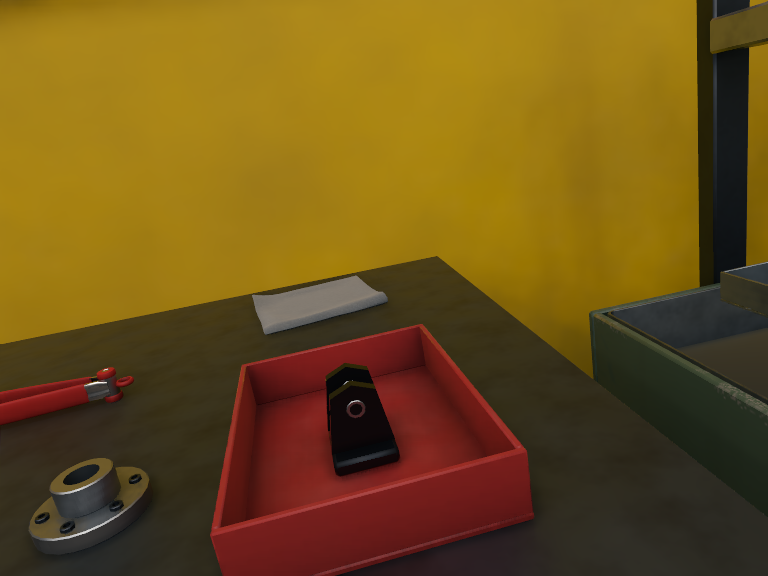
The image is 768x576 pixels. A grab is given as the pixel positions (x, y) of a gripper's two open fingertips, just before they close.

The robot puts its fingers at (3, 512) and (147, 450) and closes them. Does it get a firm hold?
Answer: No

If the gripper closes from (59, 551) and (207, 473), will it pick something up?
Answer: No

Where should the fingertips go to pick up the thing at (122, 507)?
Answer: [[8, 548], [167, 472]]

